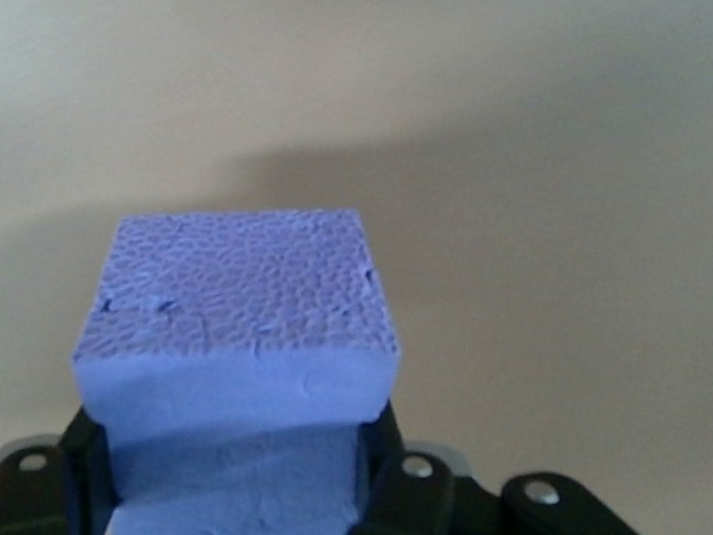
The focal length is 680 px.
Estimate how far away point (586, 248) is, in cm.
26.2
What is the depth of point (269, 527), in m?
0.139
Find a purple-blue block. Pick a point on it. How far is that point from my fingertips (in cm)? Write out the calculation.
Where the fingertips would meet: at (242, 426), depth ≈ 16.4 cm
Purple-blue block: at (237, 338), depth ≈ 12.7 cm
Ahead = object depth − fingertip depth = 12.7 − 16.4 = -3.7 cm
Right of the fingertips ≈ 0.2 cm
Down from the fingertips ≈ -3.1 cm
Total distance = √(ahead² + right² + down²) = √((-3.7)² + 0.2² + (-3.1)²) = 4.8 cm
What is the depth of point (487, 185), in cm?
25.2
